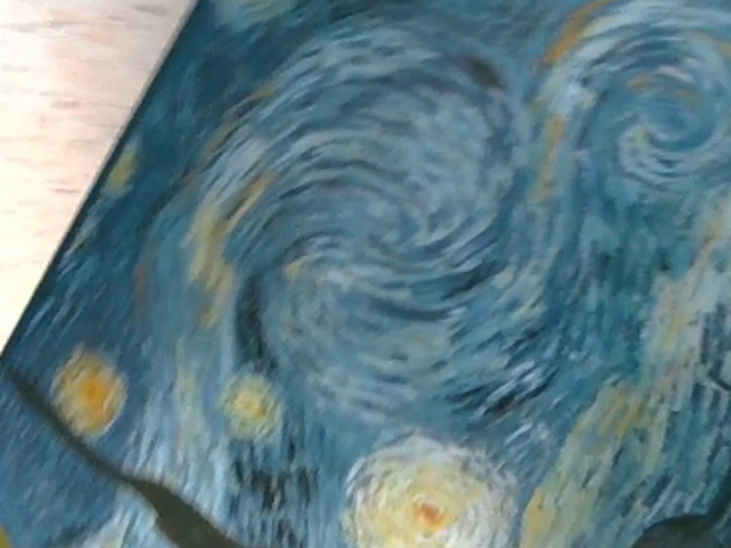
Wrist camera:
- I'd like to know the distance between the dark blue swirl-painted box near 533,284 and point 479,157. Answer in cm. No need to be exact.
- Looks like 2 cm.
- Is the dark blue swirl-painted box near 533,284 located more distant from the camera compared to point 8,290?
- no
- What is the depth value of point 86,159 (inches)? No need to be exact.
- Its depth is about 8 in.
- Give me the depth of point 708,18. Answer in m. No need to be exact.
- Somewhere near 0.09 m.
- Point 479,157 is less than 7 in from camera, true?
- yes
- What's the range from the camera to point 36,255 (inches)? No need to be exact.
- It's about 8 in away.
